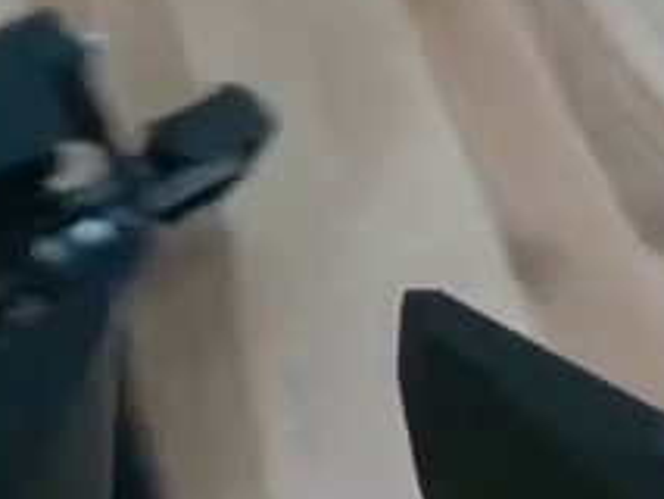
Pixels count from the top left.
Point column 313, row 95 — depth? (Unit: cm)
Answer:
37.9
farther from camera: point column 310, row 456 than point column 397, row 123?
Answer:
no
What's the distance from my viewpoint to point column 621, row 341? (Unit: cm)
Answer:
31.5
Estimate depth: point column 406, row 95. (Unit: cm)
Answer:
38.0
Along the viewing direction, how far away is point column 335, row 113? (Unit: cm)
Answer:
37.3
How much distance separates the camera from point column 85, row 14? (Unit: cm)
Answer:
40.7
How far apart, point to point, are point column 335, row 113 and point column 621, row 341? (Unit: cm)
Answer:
12.6
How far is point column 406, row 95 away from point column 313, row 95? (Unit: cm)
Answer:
3.4
